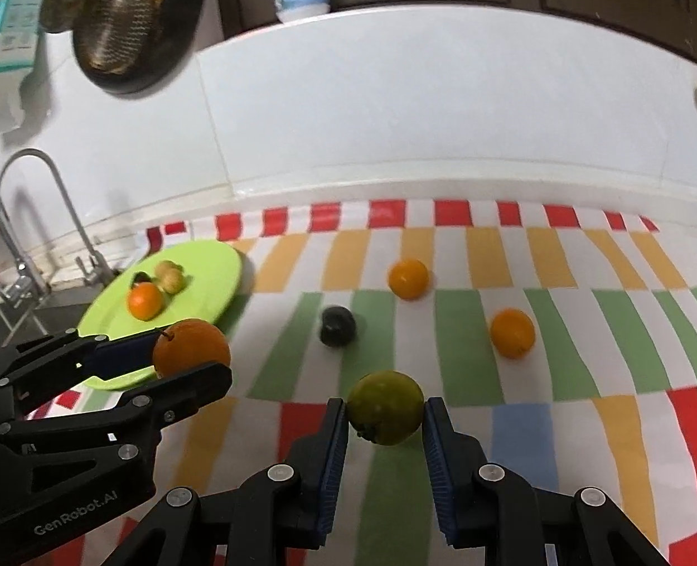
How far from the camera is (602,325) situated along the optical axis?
21.7 cm

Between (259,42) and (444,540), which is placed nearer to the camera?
(444,540)

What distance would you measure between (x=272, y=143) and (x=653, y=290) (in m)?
0.447

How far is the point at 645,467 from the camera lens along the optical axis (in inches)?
4.84

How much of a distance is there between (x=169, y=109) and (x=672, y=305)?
23.78 inches

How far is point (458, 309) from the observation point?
10.24 inches

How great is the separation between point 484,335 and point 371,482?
0.436 feet

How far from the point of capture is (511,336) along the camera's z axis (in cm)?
20.3

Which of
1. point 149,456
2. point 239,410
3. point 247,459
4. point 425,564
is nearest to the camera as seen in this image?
point 149,456

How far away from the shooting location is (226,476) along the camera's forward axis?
0.177 m

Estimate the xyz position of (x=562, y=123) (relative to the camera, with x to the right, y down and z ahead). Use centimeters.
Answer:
(23.8, -19.2, 30.9)

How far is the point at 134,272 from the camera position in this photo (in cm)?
37.8

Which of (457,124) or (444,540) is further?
(457,124)

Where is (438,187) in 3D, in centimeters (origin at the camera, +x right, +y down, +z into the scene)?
(10.1, -11.1, 37.6)

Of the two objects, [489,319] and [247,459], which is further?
[489,319]

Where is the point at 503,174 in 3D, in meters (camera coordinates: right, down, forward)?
(0.176, -0.130, 0.357)

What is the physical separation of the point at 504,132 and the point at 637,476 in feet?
1.168

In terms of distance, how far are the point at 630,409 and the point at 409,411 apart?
0.570 feet

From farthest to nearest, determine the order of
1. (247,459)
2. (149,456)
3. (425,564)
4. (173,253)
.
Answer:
(173,253) → (247,459) → (425,564) → (149,456)

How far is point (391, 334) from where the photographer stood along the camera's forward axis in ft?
0.821

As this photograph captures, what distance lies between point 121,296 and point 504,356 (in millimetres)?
410

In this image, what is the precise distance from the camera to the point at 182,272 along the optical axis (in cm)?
37.0

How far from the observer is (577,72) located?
26.5 centimetres
